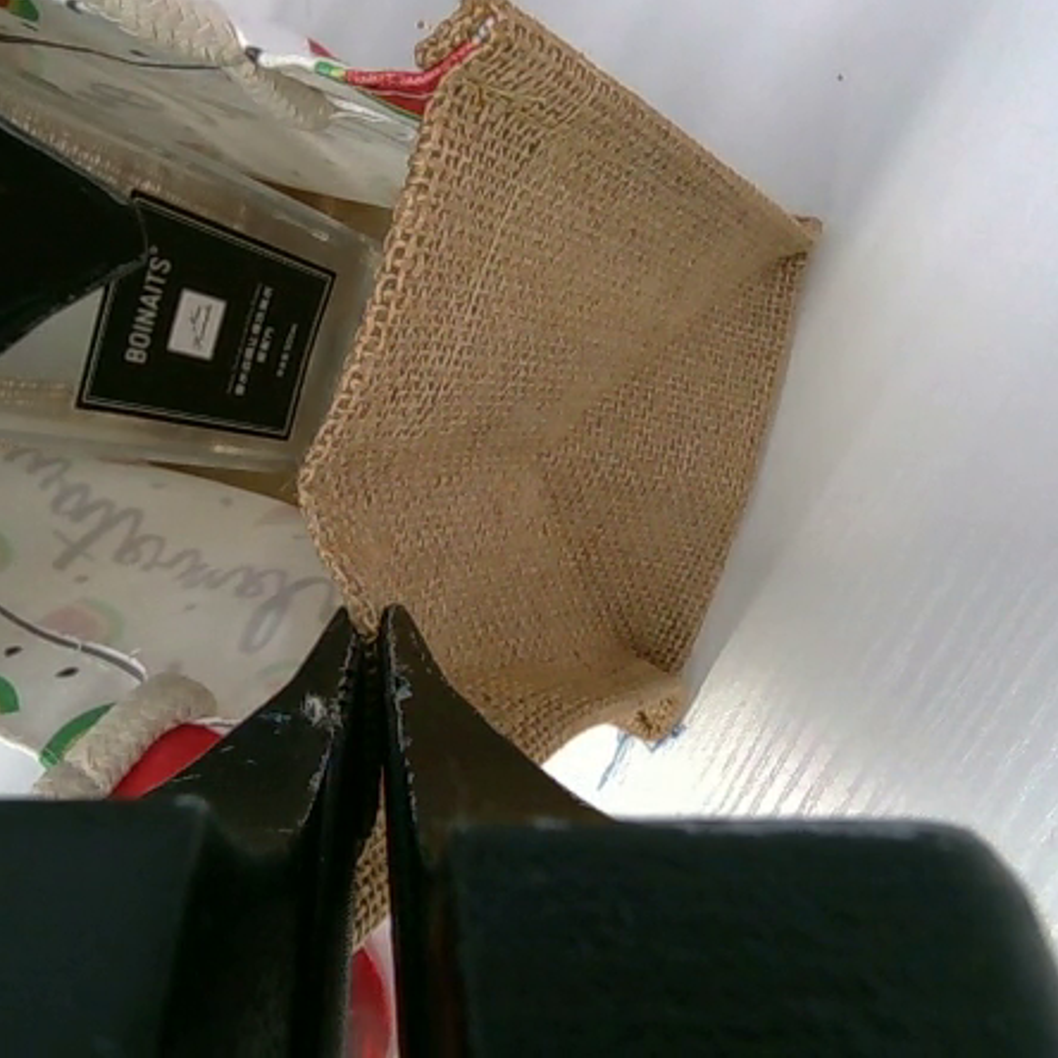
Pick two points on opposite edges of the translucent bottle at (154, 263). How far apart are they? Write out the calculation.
Real size ~ 8.3 cm
Edges: (128, 457), (171, 146)
Size in the image = sqrt((171 - 128)**2 + (457 - 146)**2) = 314 px
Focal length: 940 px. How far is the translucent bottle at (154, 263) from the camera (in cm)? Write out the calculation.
Depth = focal length * real size / size in the image = 940 * 8.3 / 314 = 24.8 cm
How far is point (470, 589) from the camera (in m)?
0.167
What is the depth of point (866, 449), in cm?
22.2
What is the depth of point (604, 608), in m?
0.228
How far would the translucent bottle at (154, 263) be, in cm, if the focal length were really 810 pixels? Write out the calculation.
Depth = focal length * real size / size in the image = 810 * 8.3 / 314 = 21.4 cm
